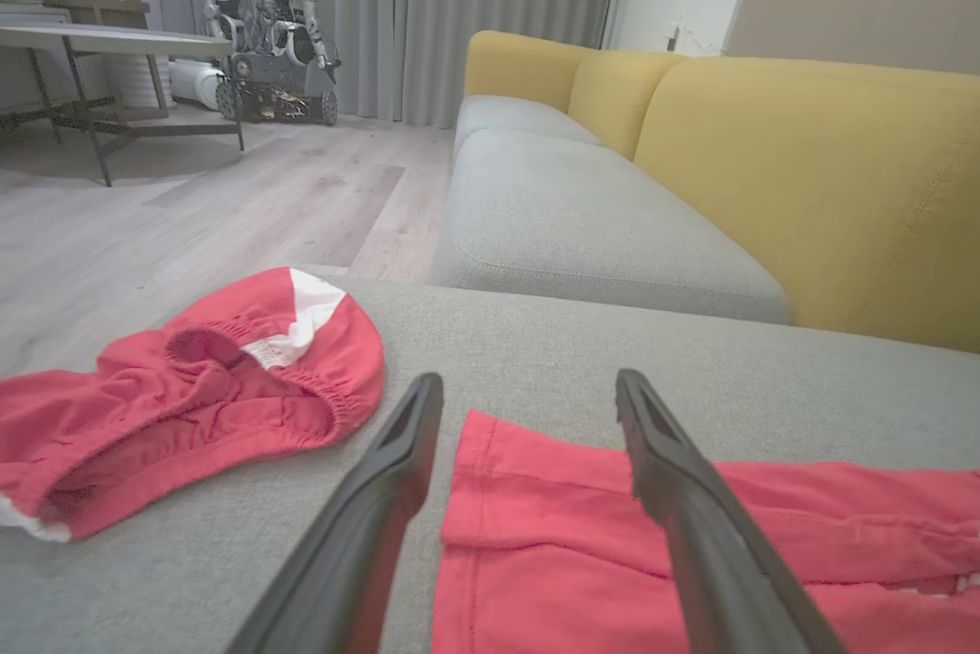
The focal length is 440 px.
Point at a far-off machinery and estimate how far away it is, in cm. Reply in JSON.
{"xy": [269, 30], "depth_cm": 266.1}
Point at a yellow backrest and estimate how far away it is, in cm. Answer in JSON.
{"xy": [895, 180], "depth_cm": 59.7}
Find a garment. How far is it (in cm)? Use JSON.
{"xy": [246, 384], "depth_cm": 25.0}
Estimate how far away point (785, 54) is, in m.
1.284
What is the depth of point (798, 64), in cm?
87.7
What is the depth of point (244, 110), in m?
2.577
